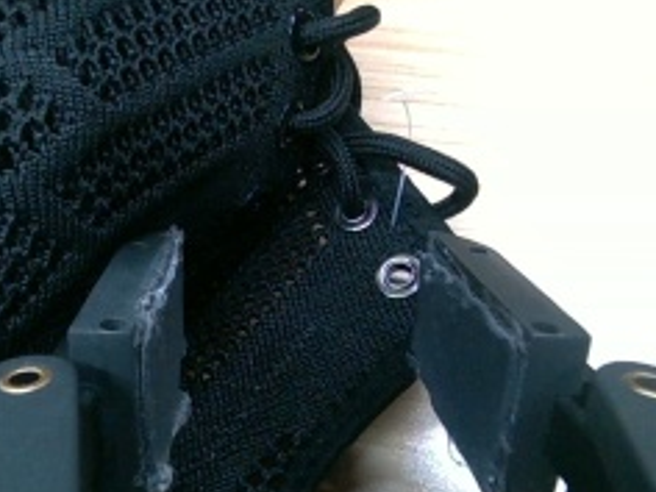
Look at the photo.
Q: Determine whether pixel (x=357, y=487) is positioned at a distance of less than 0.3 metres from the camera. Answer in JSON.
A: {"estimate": true}
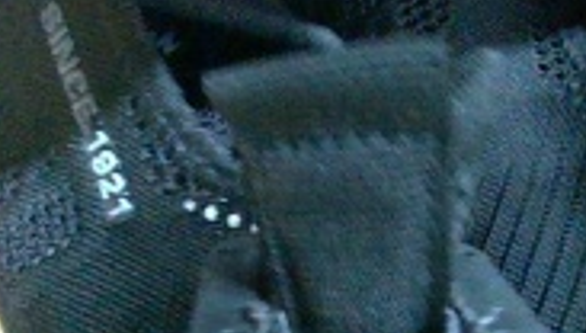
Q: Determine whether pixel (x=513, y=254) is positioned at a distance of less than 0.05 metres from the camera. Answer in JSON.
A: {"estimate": false}
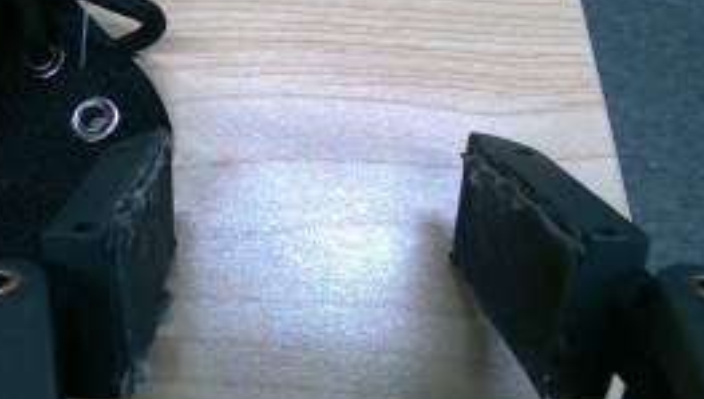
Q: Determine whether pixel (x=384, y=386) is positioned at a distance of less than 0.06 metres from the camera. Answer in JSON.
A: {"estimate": false}
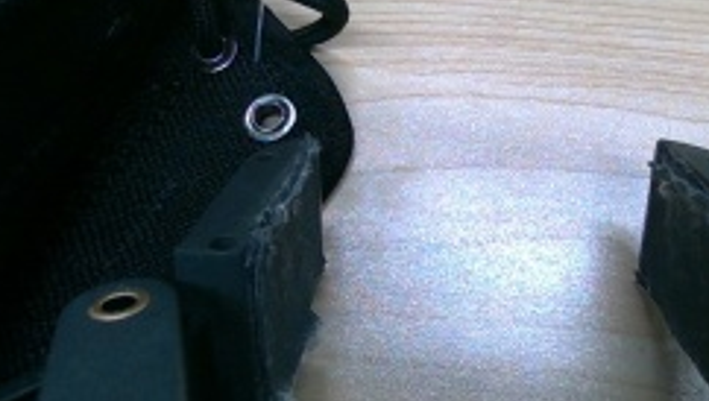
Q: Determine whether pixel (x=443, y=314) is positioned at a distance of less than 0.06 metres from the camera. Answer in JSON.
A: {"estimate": false}
